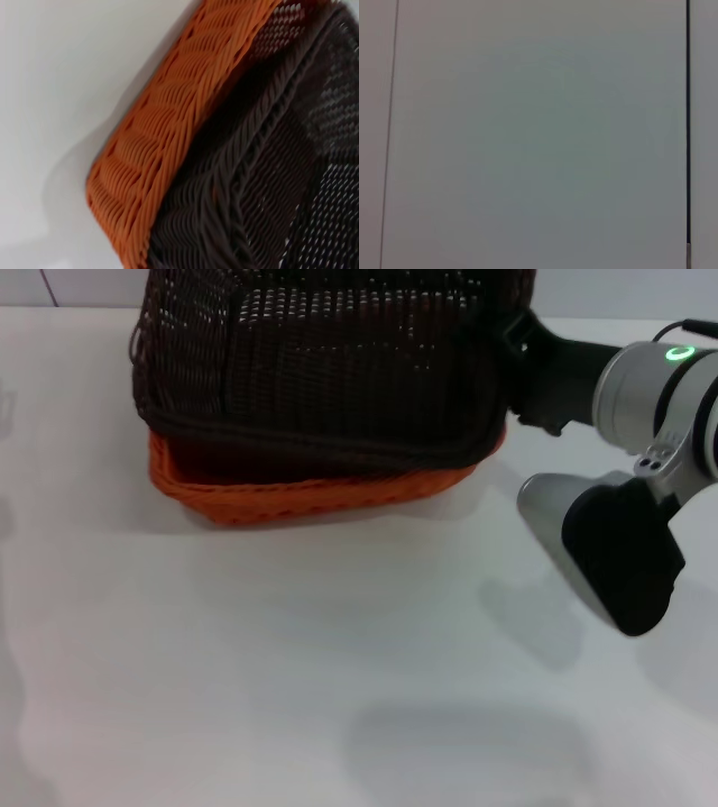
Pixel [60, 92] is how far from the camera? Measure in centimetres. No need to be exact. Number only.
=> 24
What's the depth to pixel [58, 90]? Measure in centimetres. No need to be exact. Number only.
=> 24
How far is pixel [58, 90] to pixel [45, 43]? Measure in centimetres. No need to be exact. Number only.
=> 3
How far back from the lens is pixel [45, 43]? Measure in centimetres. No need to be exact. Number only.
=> 22
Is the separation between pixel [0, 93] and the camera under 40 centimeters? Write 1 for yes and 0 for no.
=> 1
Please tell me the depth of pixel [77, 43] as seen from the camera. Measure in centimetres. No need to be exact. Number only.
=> 24
